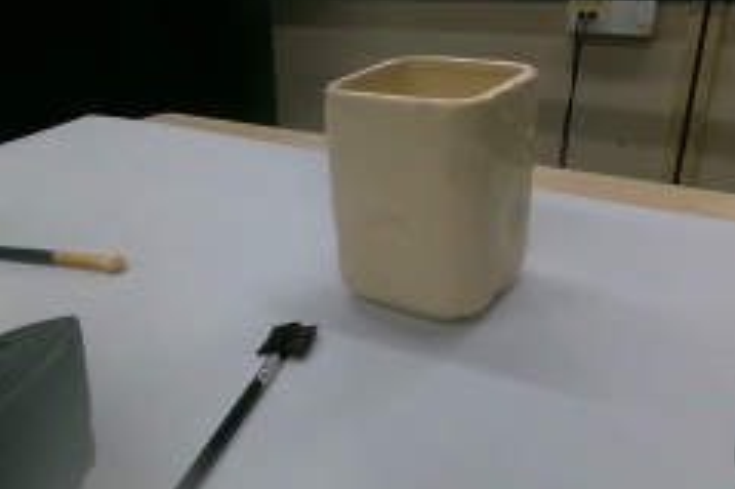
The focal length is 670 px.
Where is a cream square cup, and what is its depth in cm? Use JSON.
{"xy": [432, 182], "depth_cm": 28.8}
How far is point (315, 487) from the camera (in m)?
0.242
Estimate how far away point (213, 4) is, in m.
1.322
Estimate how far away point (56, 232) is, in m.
0.460
